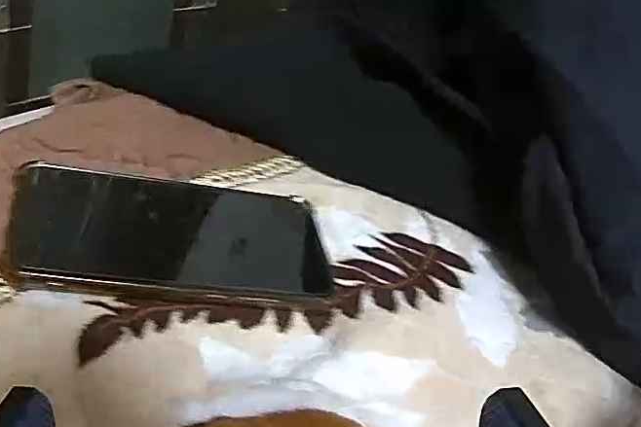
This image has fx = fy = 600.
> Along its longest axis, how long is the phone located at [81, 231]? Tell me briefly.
The estimated length of the phone located at [81, 231] is 15.9 cm.
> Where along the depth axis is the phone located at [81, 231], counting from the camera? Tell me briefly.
The phone located at [81, 231] is at a depth of 26.8 cm.
